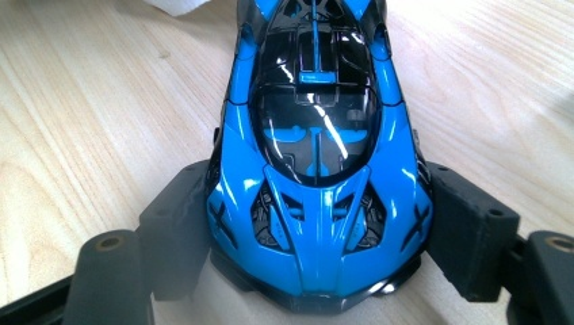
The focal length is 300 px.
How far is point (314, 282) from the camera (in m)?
0.07
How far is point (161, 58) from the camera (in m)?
0.15
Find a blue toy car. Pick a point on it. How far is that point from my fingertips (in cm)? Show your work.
Where the fingertips would meet: pixel (309, 179), depth ≈ 11.2 cm
Blue toy car: pixel (320, 205), depth ≈ 7.3 cm
Forward = object depth - fingertip depth = 7.3 - 11.2 = -3.9 cm
Right of the fingertips ≈ 0.0 cm
Down from the fingertips ≈ 0.4 cm
Straight-line distance = √(forward² + right² + down²) = √((-3.9)² + 0.0² + 0.4²) = 3.9 cm
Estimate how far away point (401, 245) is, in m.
0.07
